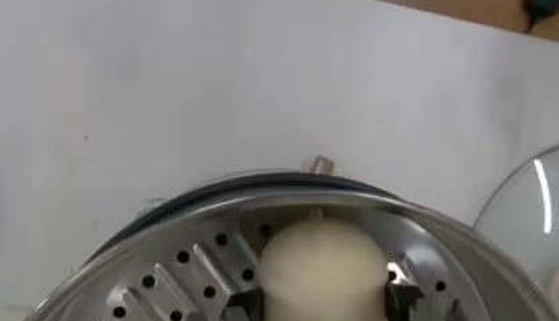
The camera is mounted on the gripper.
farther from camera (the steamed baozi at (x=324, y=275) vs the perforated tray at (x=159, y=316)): perforated tray
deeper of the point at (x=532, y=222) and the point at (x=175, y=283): point at (x=532, y=222)
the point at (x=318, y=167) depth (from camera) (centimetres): 39
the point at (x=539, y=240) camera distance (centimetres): 42
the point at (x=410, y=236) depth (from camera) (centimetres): 25
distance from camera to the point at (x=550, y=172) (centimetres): 43
